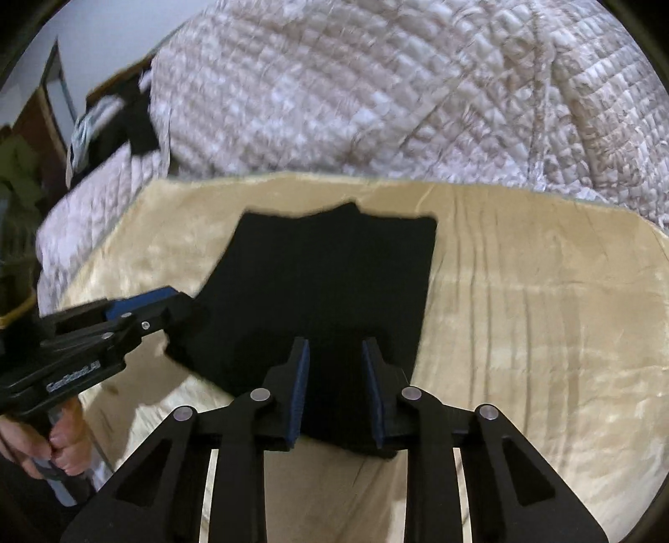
What depth would a depth sensor at the camera report for the spot at pixel (225, 160)? Answer in cm. Answer: 45.8 cm or so.
What's the extra depth of the spot at pixel (149, 216) beyond the bed located at (523, 293)? Answer in cm. Answer: 25.2 cm behind.
What distance separates the quilted floral quilt located at (376, 92) from the bed located at (523, 293)? Answer in cm. Answer: Around 31.7 cm.
How far does the quilted floral quilt located at (376, 92) lie from the point of view of this shot? Answer in cm. Answer: Approximately 29.1 cm.
Measure the straight-line distance from the spot at pixel (402, 185) to the spot at pixel (231, 213). Answer in cm. Answer: 25.1 cm
Calculate the distance from the spot at pixel (348, 473) to the spot at pixel (331, 493). Answer in cm. Answer: Approximately 1.7 cm.
Find the distance between the spot at pixel (331, 493) and the camera. Answer in cm. Answer: I'd say 11.1 cm.
What's the spatial distance between the spot at pixel (225, 160) and the spot at pixel (382, 140)? Answer in cm. Answer: Close to 32.2 cm.
